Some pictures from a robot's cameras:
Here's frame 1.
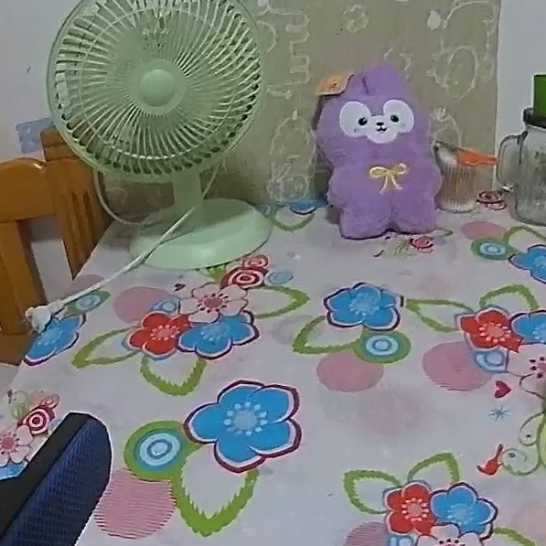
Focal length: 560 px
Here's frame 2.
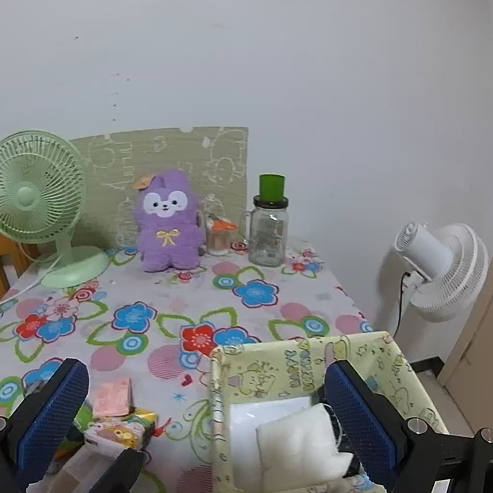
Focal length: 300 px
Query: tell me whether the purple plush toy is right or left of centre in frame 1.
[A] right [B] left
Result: A
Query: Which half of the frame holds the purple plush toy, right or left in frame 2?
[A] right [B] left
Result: B
